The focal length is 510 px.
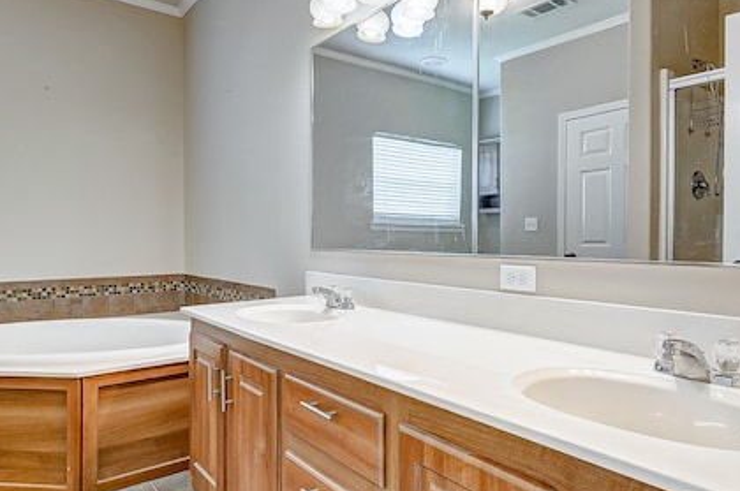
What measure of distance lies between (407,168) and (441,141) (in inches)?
8.4

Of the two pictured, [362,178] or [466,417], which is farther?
[362,178]

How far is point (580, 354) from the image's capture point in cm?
120

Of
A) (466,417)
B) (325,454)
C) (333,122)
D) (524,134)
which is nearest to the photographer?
(466,417)

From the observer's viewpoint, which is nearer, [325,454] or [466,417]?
[466,417]

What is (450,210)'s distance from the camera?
1841 mm

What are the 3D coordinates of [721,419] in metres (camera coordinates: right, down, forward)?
(0.63, 0.31, 0.91)

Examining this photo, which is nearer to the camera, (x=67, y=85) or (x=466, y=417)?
(x=466, y=417)

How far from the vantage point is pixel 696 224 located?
1.17 m

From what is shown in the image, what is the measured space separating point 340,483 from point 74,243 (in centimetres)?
307

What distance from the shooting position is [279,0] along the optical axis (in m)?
2.73

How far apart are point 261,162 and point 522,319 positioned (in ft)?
6.23

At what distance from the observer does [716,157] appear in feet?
3.71

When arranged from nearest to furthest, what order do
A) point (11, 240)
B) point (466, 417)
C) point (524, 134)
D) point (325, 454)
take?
point (466, 417), point (325, 454), point (524, 134), point (11, 240)

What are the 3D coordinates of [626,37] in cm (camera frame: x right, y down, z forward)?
(66, -53, 131)

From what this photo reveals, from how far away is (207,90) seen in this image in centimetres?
359

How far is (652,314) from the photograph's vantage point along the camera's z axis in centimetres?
117

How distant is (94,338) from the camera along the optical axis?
333 centimetres

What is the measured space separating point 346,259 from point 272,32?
139 cm

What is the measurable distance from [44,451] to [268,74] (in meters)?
2.09

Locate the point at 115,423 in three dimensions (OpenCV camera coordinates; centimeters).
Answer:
(-112, 79, 228)

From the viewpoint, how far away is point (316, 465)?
50.3 inches

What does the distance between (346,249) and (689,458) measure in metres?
1.74
